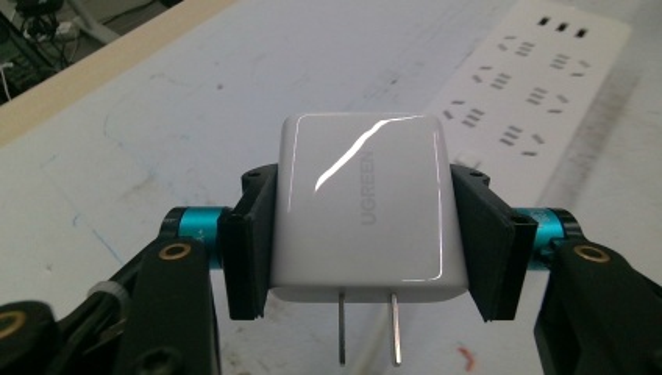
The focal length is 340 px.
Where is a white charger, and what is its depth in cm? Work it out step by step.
Location: (369, 242)
Edges: (275, 239), (459, 239)
Apparent size = 459 - 275 = 184 px
Physical size: about 5.0 cm
Distance = focal length * physical size / apparent size = 340 * 5.0 / 184 = 9.2 cm
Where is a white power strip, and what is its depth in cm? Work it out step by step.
Location: (514, 100)
Edges: (468, 58), (579, 121)
Apparent size = sqrt((579 - 468)^2 + (121 - 58)^2) = 128 px
Physical size: about 8.8 cm
Distance = focal length * physical size / apparent size = 340 * 8.8 / 128 = 23.4 cm
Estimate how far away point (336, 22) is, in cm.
34.7
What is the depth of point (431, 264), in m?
0.088
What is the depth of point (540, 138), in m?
0.210
